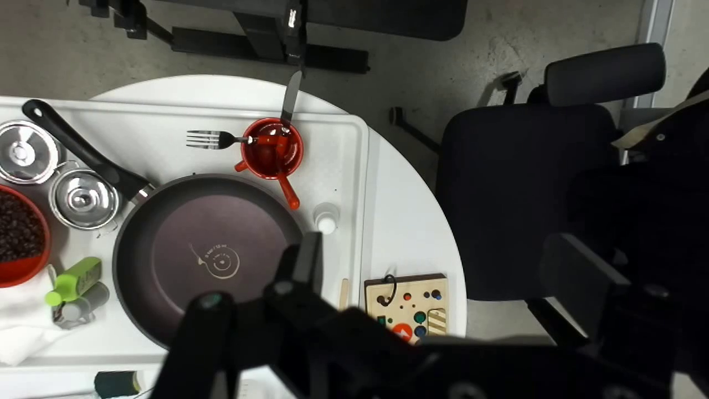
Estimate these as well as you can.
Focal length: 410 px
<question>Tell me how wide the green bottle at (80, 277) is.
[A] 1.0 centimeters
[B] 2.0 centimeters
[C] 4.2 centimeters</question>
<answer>[C] 4.2 centimeters</answer>
